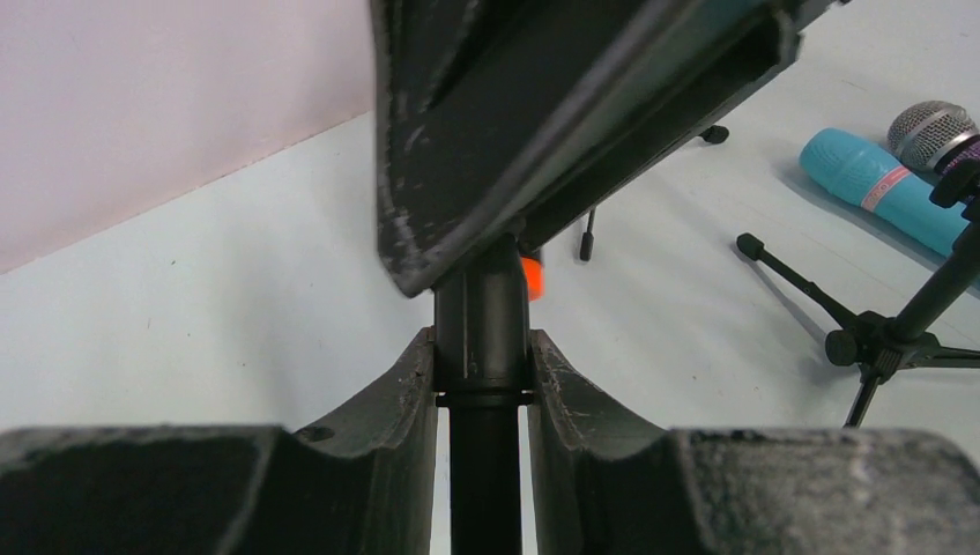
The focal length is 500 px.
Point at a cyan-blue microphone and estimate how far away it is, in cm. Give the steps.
Position in the image: (848, 164)
Edge pixels: (871, 211), (898, 162)
Apparent size = √((898 - 871)² + (211 - 162)²) = 56 px
Physical size ≈ 3.9 cm
Depth = focal length · physical size / apparent size = 500 · 3.9 / 56 = 34.8 cm
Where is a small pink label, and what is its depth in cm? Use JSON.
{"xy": [886, 184], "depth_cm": 36.2}
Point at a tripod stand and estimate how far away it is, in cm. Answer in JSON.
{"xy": [883, 343], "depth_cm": 28.1}
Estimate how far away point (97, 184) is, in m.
0.524
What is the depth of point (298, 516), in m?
0.042
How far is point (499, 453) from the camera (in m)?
0.113
